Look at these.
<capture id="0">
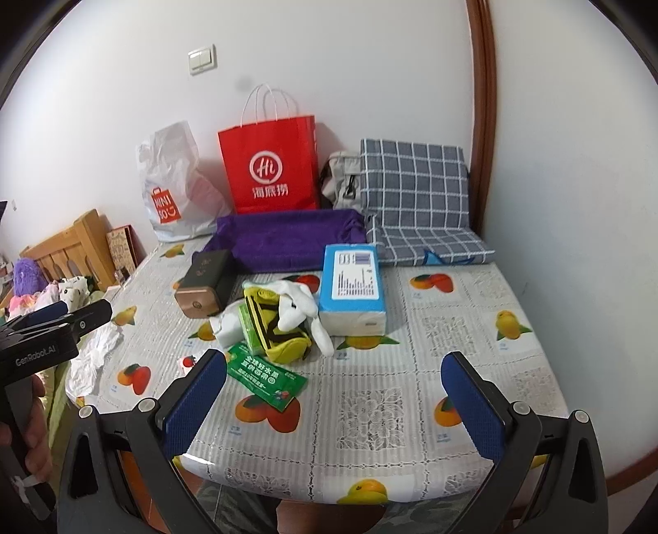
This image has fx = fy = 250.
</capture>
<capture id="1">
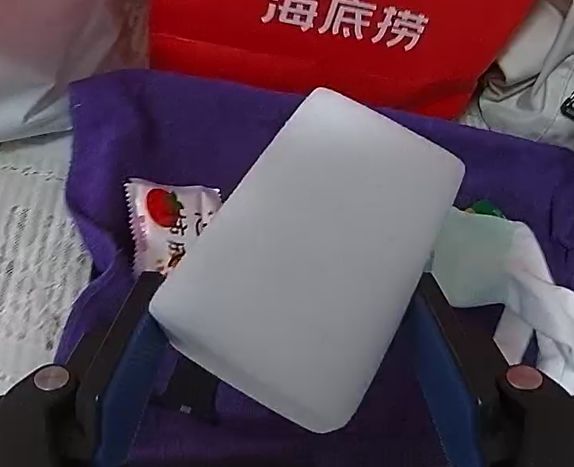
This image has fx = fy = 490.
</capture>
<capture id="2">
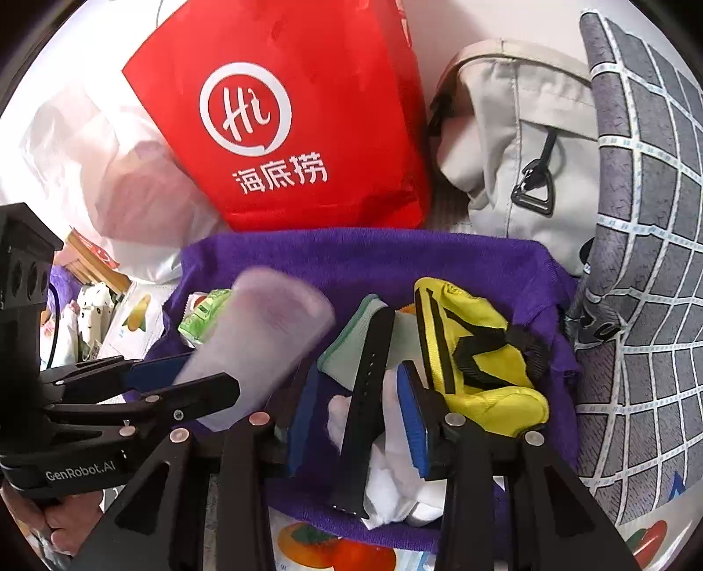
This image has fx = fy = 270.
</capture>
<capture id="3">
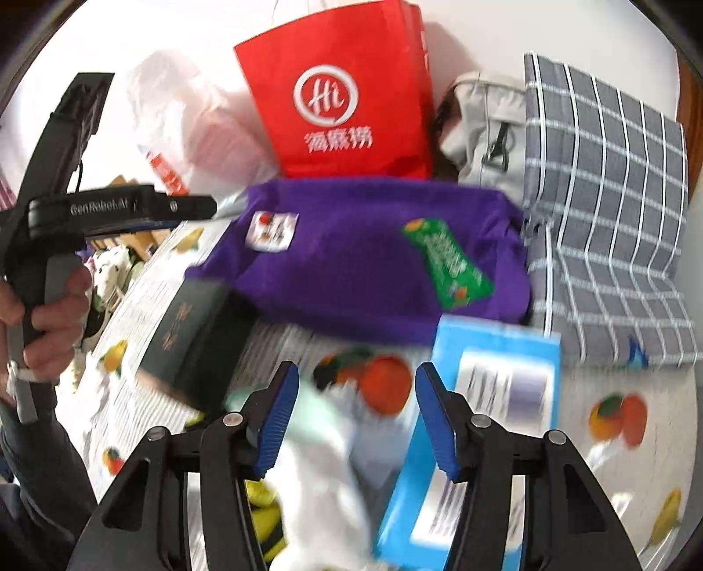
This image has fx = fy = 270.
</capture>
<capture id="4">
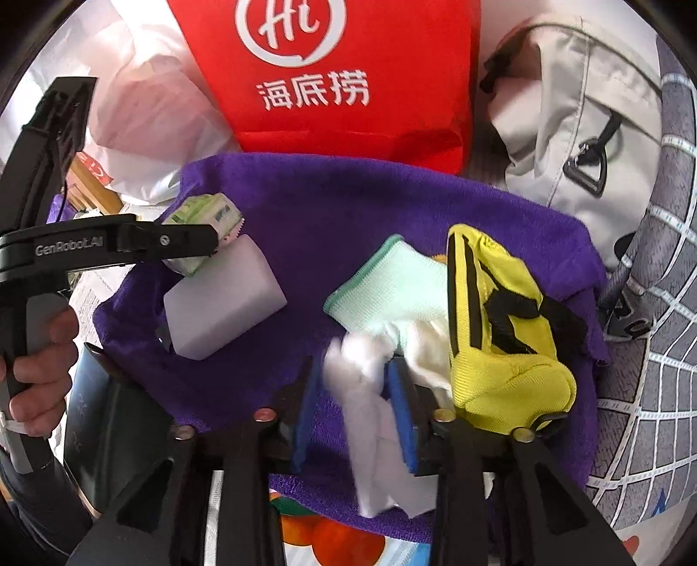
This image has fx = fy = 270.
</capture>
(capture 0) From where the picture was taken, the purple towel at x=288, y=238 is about 58.3 cm away.
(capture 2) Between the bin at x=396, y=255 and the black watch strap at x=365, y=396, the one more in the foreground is the black watch strap.
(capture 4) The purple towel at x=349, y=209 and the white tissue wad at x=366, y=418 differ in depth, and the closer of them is the white tissue wad.
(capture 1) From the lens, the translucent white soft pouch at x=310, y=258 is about 10.4 cm away.
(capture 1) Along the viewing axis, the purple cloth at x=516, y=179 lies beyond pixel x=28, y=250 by 9.3 cm.
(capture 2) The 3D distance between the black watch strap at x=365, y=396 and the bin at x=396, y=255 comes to 11.4 cm.
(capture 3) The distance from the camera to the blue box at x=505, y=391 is 13.4 cm.
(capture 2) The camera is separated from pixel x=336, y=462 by 15.4 cm.
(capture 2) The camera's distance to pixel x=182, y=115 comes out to 15.7 cm.
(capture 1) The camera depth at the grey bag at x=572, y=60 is 30.5 cm.
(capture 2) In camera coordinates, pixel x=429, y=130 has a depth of 20.4 cm.
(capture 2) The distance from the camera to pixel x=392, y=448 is 11.5 cm.
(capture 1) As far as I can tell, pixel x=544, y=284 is 25.7 cm from the camera.
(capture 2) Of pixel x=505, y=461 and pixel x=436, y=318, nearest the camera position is pixel x=505, y=461.
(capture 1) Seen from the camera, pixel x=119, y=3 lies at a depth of 28.7 cm.
